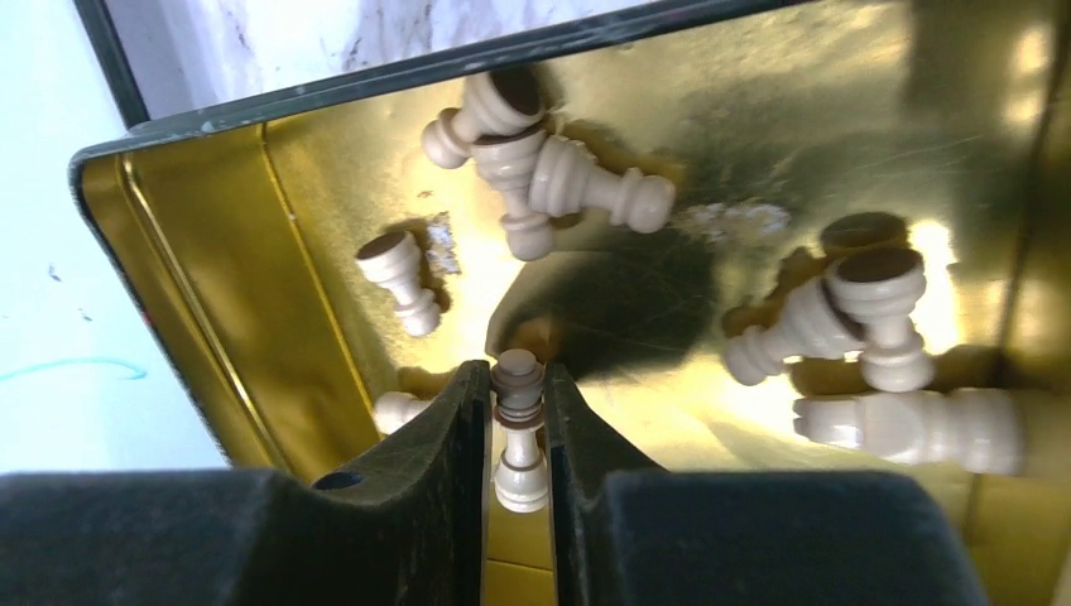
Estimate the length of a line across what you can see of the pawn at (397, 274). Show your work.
Actual size ≈ 2.8 cm
Edge pixels: (379, 238), (427, 334)
Size in pixels = √((427 − 379)² + (334 − 238)²) = 107 px
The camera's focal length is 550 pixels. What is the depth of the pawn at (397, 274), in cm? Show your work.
Depth = focal length × actual size ÷ size in pixels = 550 × 2.8 ÷ 107 = 14.4 cm
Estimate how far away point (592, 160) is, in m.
0.11
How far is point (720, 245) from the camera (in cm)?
11.8
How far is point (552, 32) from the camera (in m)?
0.06
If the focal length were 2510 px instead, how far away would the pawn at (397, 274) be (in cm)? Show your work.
Depth = focal length × actual size ÷ size in pixels = 2510 × 2.8 ÷ 107 = 65.7 cm
